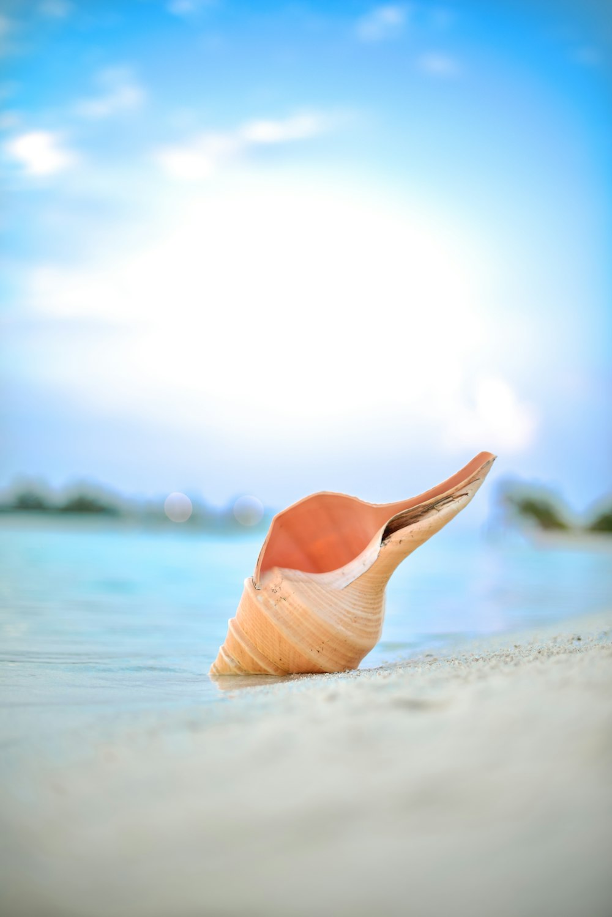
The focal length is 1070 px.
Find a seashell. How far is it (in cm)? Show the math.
Pixel: (331, 576)
Edge pixels: (210, 672), (488, 452)
Apparent span = √((488 − 210)² + (672 − 452)²) = 355 px
Physical span ≈ 12.9 cm
Distance from the camera = focal length × physical span ÷ apparent span = 1070 × 12.9 ÷ 355 = 38.9 cm
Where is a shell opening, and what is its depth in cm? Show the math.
Pixel: (347, 525)
Edge pixels: (259, 556), (494, 456)
Apparent span = √((494 − 259)² + (556 − 456)²) = 255 px
Physical span ≈ 10.1 cm
Distance from the camera = focal length × physical span ÷ apparent span = 1070 × 10.1 ÷ 255 = 42.4 cm
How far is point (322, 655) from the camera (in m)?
0.382
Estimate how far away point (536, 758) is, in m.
0.242
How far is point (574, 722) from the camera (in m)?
0.250
